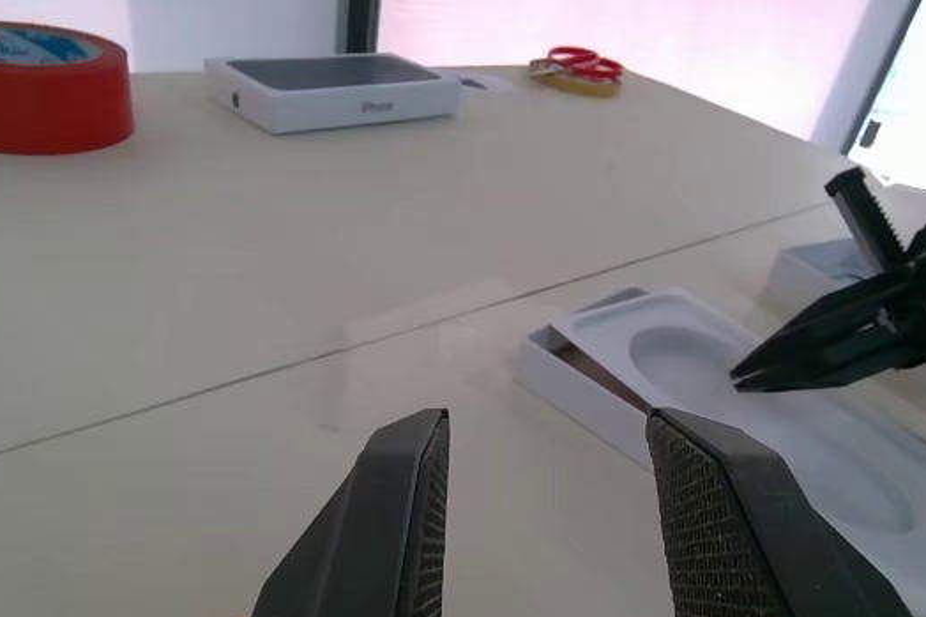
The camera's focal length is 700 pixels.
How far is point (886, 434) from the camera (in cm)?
28.2
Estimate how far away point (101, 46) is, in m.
0.456
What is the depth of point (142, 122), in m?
0.480
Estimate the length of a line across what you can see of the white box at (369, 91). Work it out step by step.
Physical span ≈ 20.3 cm
Edge pixels: (213, 97), (460, 88)
Span in the image = √((460 - 213)² + (97 - 88)²) = 247 px
